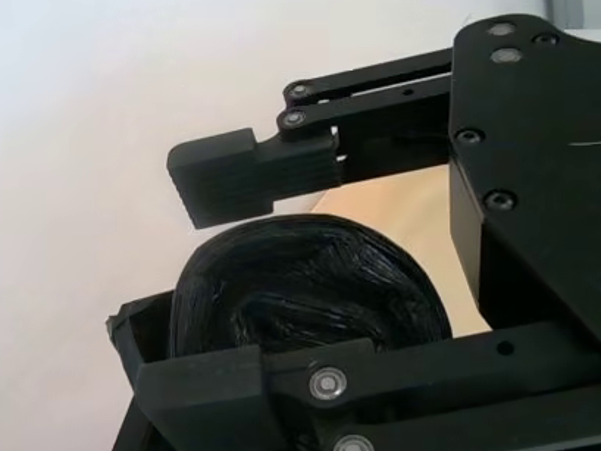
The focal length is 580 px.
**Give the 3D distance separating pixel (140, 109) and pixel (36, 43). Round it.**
Somewhere around 7 centimetres.

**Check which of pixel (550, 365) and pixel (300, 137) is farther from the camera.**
Pixel (300, 137) lies farther out.

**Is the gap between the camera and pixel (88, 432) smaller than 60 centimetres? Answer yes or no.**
yes

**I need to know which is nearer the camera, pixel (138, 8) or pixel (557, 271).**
Pixel (557, 271), I think.

